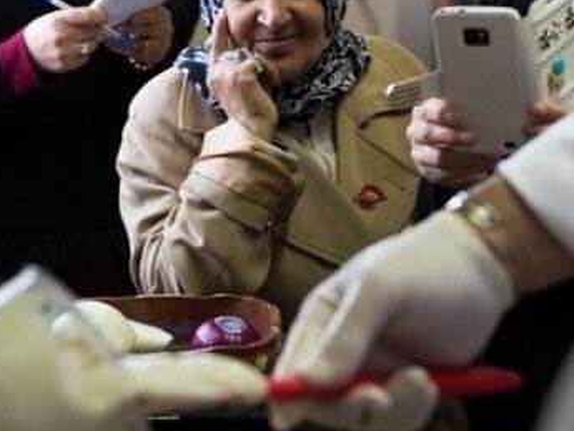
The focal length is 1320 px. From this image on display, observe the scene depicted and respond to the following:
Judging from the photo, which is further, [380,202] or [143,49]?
[143,49]

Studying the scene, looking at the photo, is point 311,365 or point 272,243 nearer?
point 311,365

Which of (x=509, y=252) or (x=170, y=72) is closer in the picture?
(x=509, y=252)

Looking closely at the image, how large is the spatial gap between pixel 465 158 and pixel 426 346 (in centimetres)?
76

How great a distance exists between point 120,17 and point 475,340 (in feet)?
4.96

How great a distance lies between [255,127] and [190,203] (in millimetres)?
154

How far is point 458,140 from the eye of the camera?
1.63 meters

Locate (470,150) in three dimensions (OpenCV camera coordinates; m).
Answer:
(0.23, -0.08, 1.63)

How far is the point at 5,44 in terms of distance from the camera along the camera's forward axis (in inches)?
90.4

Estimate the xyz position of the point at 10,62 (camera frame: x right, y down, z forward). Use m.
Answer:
(-0.48, -0.27, 2.28)

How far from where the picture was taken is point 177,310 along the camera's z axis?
1583 mm

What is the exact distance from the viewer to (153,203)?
1876 millimetres

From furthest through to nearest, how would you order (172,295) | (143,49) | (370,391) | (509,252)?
(143,49) > (172,295) > (509,252) > (370,391)

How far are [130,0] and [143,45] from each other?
173 millimetres

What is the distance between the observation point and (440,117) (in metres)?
1.63

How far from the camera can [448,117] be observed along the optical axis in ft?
5.33

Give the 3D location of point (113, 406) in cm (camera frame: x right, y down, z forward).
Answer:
(-10, 11, 74)

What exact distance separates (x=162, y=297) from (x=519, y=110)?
477mm

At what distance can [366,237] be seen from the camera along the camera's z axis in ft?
6.23

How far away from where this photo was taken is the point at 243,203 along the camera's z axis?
68.6 inches

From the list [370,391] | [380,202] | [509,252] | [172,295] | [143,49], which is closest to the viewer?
[370,391]

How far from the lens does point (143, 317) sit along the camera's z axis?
157 centimetres

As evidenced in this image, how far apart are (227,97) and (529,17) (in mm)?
511
